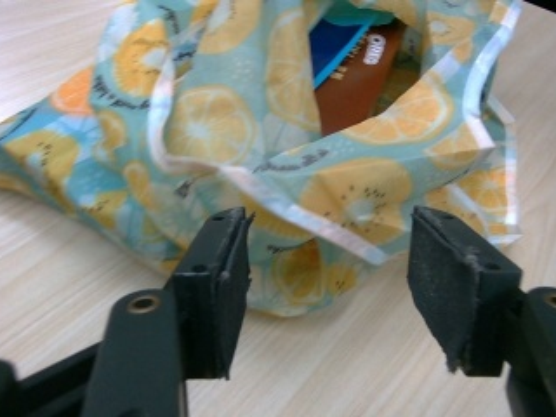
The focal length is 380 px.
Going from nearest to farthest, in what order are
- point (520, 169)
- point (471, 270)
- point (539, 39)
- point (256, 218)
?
point (471, 270) < point (256, 218) < point (520, 169) < point (539, 39)

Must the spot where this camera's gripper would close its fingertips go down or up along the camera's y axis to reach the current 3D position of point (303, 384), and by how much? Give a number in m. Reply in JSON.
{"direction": "down", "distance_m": 0.075}

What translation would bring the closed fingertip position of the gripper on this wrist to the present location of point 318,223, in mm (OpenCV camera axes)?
(-1, -2, 30)

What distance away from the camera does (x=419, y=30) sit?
0.801 ft

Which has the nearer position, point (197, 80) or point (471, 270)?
point (471, 270)

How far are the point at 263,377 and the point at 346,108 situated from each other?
0.154 meters

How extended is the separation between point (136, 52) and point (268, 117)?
0.234ft

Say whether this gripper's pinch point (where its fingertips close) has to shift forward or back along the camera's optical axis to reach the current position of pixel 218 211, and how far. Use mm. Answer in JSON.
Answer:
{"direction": "forward", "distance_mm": 35}

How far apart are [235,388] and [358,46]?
0.221 m

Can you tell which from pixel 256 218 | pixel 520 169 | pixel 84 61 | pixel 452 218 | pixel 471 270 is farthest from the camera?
pixel 84 61

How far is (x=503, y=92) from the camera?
32.8 cm

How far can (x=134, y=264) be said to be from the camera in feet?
0.693

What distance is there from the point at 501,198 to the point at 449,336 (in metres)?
0.187

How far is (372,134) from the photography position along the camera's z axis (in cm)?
15.5

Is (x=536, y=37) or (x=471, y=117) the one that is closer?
(x=471, y=117)

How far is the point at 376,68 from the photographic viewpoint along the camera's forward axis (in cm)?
24.5

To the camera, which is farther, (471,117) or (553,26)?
(553,26)

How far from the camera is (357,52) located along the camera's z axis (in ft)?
0.818

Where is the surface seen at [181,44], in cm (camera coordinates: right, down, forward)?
(-4.8, -8.2, 19.0)

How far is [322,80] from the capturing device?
232 mm

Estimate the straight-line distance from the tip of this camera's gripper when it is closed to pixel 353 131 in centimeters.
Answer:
6.2

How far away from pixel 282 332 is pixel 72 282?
11.4 centimetres

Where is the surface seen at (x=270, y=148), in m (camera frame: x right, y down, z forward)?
(-0.003, -0.026, 0.163)

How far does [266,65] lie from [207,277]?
132 millimetres

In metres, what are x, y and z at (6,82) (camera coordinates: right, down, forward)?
(-0.211, -0.098, 0.305)

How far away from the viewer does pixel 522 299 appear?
0.216 ft

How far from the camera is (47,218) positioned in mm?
228
